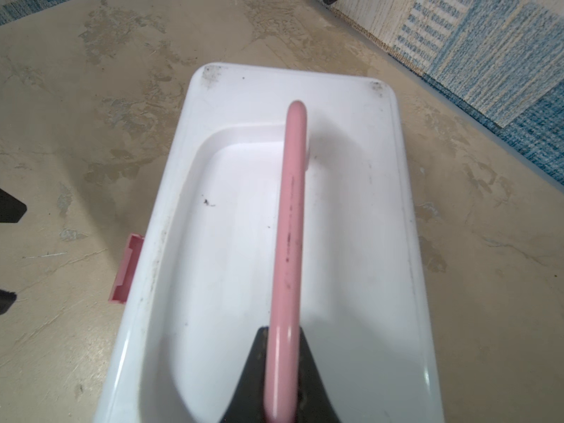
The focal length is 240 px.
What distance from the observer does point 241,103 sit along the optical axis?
5.76 inches

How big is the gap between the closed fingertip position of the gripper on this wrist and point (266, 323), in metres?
0.016

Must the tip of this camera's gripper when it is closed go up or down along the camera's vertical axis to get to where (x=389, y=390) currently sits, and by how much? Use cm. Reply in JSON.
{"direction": "down", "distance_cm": 1.9}

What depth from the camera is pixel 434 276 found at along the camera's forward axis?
0.244 metres

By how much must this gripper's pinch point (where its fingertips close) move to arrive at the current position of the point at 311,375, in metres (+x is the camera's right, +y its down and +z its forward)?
(0.011, -0.005, -0.025)

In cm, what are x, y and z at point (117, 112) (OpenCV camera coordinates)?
(-20.9, -11.7, 29.8)

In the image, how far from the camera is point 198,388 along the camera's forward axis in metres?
0.100

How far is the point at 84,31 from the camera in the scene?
1.147 ft

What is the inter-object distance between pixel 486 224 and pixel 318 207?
254mm

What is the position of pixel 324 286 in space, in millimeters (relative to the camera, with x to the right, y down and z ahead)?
(19, 32, 110)

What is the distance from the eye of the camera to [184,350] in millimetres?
104

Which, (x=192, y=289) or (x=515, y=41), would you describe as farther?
(x=515, y=41)

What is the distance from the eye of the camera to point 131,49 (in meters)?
0.340

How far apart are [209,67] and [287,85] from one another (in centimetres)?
5.3

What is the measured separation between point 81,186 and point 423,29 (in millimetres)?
482

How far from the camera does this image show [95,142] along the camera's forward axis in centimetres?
28.1

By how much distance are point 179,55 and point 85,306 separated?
0.321 m

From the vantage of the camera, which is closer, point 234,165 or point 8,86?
point 234,165

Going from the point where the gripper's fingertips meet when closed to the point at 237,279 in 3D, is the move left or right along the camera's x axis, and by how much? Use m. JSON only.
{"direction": "left", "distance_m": 0.020}

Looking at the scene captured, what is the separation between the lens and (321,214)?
12.3 centimetres

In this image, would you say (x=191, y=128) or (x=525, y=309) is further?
(x=525, y=309)

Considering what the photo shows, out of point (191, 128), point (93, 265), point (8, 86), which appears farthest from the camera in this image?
point (8, 86)

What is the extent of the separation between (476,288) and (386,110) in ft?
0.669

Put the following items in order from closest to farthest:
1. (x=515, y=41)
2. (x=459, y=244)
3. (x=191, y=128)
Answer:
(x=191, y=128) → (x=459, y=244) → (x=515, y=41)

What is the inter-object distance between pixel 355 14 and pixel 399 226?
42.5 cm

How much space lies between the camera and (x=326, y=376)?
9.8cm

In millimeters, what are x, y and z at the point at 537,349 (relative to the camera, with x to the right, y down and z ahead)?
(236, 119, 225)
